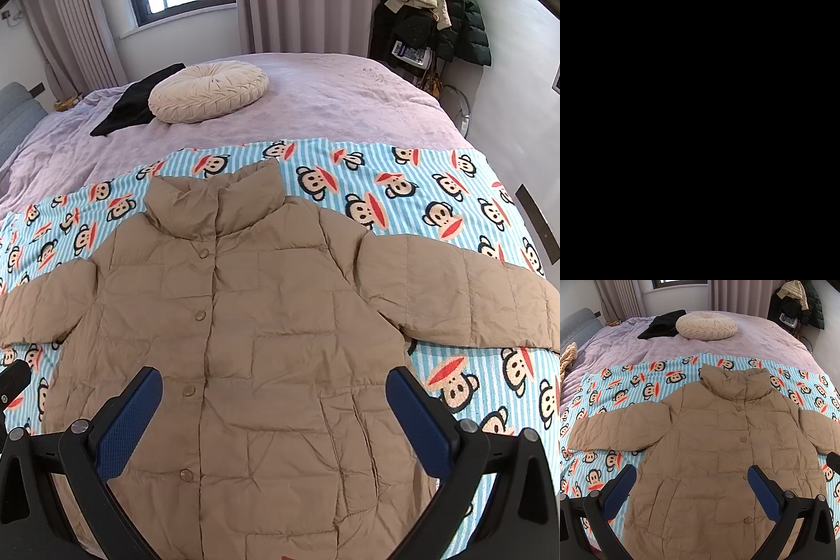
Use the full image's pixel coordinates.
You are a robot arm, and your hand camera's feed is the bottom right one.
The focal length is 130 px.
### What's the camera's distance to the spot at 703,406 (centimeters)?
About 38.5 cm

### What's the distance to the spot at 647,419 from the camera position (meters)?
About 0.369 m

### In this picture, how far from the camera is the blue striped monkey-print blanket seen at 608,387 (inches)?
About 18.9 in

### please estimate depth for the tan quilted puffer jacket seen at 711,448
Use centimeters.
About 32.4 cm

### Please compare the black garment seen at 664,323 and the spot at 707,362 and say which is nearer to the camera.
The spot at 707,362

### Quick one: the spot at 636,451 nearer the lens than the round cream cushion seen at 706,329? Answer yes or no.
Yes

